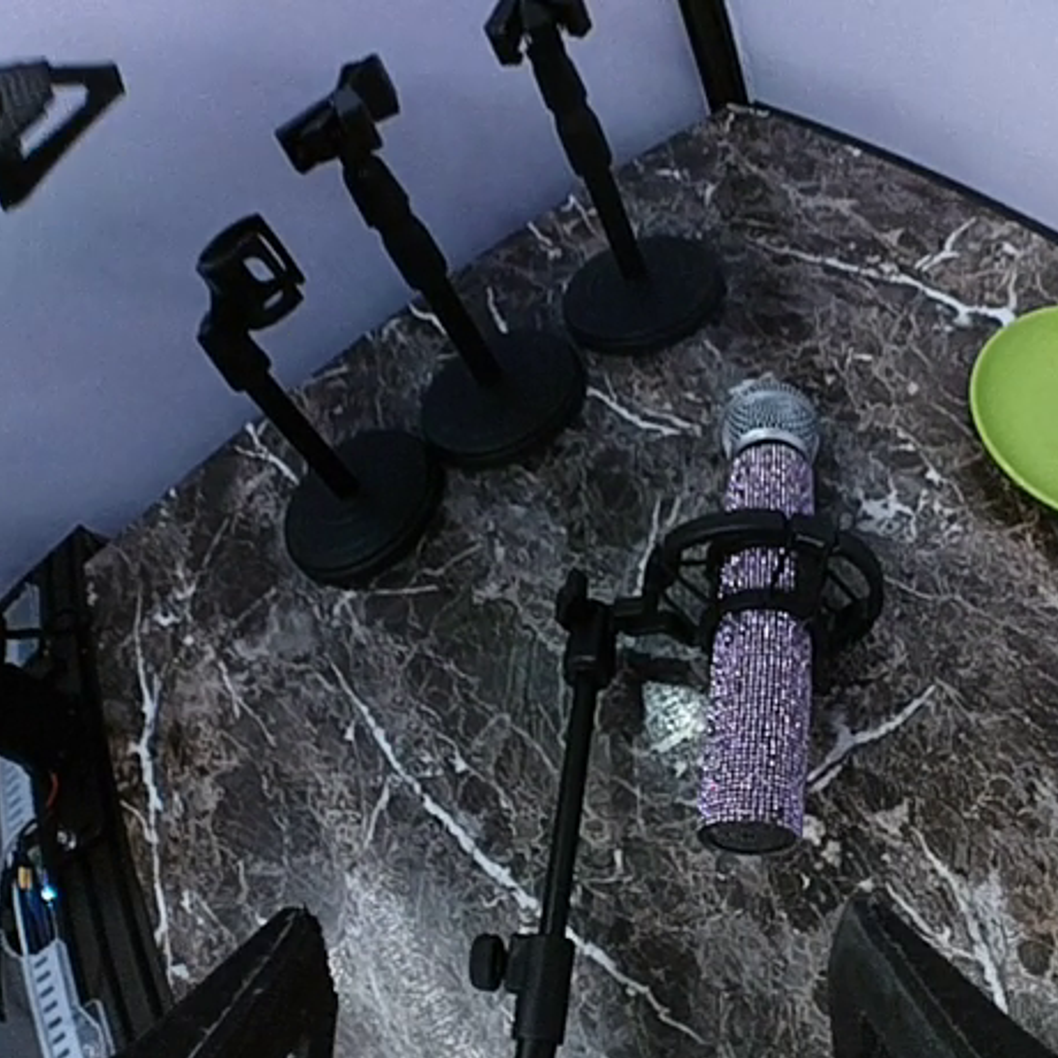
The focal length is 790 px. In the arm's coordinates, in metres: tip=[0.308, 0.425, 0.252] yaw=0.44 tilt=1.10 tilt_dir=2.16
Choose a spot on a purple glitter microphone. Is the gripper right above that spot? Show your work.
Purple glitter microphone: pixel (755, 753)
Going straight down, the gripper lands at: (754, 1012)
Gap right in the picture ≈ 0.015 m
Gap up in the picture ≈ 0.081 m
Picture right, in the arm's axes = (cos(yaw), sin(yaw)) = (cos(0.44), sin(0.44)) = (0.905, 0.426)
Picture up, in the arm's axes = (-sin(yaw), cos(yaw)) = (-0.426, 0.905)
Move = gap right * picture right + gap up * picture up = 0.015 * (0.905, 0.426) + 0.081 * (-0.426, 0.905) = (-0.021, 0.080) m
Goal = tip + move = (0.308, 0.425) + (-0.021, 0.080) = (0.287, 0.505) m
Length of the move = sqrt((-0.021)^2 + 0.080^2) = 0.083 m
Lined up (within 0.02 m)? 0.083 >= 0.02, so no
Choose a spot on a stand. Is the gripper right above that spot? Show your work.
Stand: pixel (511, 392)
Going straight down, the gripper lands at: (754, 1012)
Gap right in the picture ≈ -0.104 m
Gap up in the picture ≈ 0.350 m
Picture right, in the arm's axes = (cos(yaw), sin(yaw)) = (cos(0.44), sin(0.44)) = (0.905, 0.426)
Picture up, in the arm's axes = (-sin(yaw), cos(yaw)) = (-0.426, 0.905)
Move = gap right * picture right + gap up * picture up = -0.104 * (0.905, 0.426) + 0.350 * (-0.426, 0.905) = (-0.243, 0.272) m
Goal = tip + move = (0.308, 0.425) + (-0.243, 0.272) = (0.065, 0.697) m
Length of the move = sqrt((-0.243)^2 + 0.272^2) = 0.365 m
Lined up (within 0.02 m)? 0.365 >= 0.02, so no
